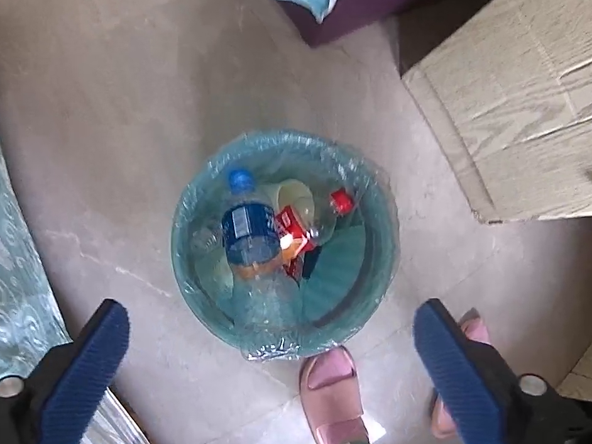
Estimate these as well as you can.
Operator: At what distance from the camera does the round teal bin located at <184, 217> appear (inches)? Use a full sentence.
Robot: Along the camera's viewing axis, the round teal bin located at <184, 217> is 15.0 in out.
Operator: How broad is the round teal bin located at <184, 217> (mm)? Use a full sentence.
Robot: The round teal bin located at <184, 217> is roughly 241 mm across.
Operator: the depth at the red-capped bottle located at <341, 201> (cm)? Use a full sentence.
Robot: From the viewpoint of this photo, the red-capped bottle located at <341, 201> is 45.0 cm away.
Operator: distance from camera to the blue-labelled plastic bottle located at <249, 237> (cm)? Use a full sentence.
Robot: Measured from the camera, the blue-labelled plastic bottle located at <249, 237> is 39.5 cm away.
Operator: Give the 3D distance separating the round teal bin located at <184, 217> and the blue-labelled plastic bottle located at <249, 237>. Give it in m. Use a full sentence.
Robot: The round teal bin located at <184, 217> and the blue-labelled plastic bottle located at <249, 237> are 0.069 m apart.
